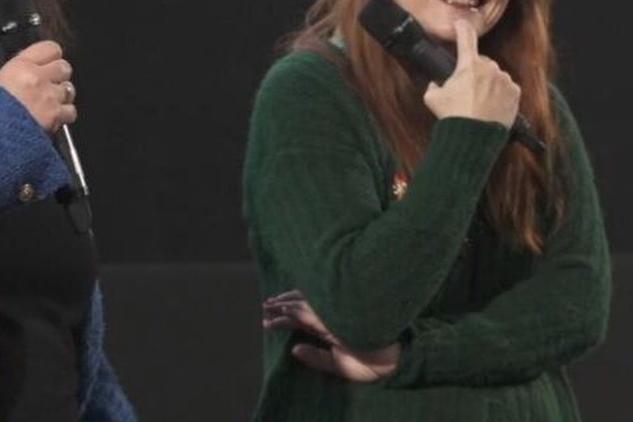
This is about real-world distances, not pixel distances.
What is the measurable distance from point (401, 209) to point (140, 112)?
2661mm

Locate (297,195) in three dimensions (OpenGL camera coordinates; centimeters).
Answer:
(-2, 2, -419)

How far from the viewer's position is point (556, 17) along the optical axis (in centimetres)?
723

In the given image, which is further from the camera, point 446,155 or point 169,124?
point 169,124

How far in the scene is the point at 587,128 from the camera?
7.31m

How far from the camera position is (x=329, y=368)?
167 inches

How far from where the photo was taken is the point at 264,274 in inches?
176

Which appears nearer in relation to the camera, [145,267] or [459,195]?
[459,195]

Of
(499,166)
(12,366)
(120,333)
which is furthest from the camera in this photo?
(120,333)

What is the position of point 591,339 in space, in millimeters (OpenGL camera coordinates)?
(289, -135, -4453)

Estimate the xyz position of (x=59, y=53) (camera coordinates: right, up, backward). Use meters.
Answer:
(-0.22, 0.13, -3.64)

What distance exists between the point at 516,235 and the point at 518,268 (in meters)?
0.05

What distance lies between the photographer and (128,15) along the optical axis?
664 centimetres

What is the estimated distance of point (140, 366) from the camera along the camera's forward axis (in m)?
6.72

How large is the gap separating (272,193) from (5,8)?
2.00ft

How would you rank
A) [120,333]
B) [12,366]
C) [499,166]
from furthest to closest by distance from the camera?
[120,333] → [499,166] → [12,366]

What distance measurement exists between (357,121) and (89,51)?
2.35 m

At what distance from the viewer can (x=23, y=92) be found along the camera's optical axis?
3.54 meters

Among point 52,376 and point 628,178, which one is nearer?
point 52,376

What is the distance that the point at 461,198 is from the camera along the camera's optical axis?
13.3ft

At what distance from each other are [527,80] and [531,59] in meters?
0.04

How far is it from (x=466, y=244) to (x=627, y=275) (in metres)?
2.96

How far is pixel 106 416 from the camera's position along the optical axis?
4.38m
